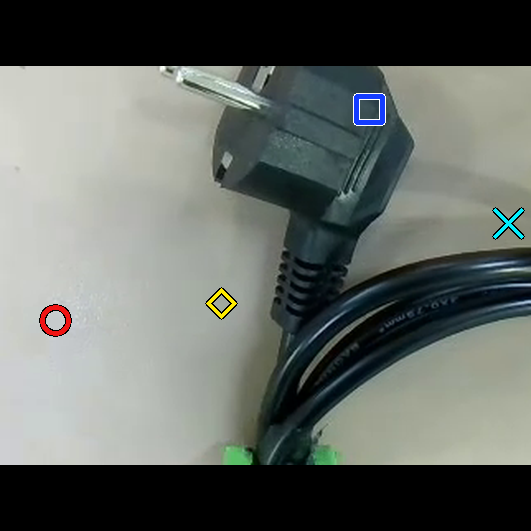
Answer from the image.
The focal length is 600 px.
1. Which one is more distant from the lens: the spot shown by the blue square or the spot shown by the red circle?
the spot shown by the red circle
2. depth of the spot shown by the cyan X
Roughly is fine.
6 inches
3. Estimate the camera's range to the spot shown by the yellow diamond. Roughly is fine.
6 inches
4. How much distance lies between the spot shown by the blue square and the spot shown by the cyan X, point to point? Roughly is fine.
2 inches
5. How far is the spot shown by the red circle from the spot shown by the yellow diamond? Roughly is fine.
2 inches
